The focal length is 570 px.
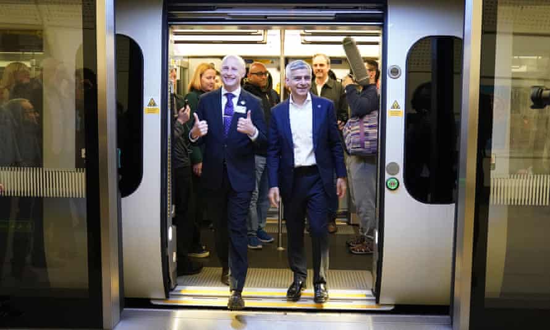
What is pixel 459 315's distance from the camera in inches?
140

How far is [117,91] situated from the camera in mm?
4090

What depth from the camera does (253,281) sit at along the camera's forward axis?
4758mm

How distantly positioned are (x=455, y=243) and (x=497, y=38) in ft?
4.19

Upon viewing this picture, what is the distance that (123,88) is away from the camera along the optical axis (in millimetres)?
4125

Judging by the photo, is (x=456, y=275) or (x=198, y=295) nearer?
(x=456, y=275)

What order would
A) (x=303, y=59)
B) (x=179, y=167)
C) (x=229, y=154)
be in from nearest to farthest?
(x=229, y=154) → (x=179, y=167) → (x=303, y=59)

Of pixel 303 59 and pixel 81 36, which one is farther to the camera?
pixel 303 59

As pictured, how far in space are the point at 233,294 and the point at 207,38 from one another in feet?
12.0

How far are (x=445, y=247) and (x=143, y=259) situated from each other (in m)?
2.17

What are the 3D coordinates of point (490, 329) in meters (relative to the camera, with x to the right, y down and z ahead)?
(1.34, 1.02, 3.57)

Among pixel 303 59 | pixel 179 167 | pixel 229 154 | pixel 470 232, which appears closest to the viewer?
pixel 470 232

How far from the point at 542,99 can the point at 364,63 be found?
66.7 inches

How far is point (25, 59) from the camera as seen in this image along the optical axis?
355 centimetres

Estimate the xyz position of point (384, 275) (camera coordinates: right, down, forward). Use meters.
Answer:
(0.78, 0.80, 4.13)

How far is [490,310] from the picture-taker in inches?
140

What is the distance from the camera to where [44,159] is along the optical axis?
3.61m

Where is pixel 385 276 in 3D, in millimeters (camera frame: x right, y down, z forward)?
(793, 802, 4129)

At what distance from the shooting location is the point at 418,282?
13.5 ft

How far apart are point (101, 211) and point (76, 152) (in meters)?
0.40

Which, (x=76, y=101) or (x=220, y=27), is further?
(x=220, y=27)

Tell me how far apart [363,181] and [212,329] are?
83.0 inches

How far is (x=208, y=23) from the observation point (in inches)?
171
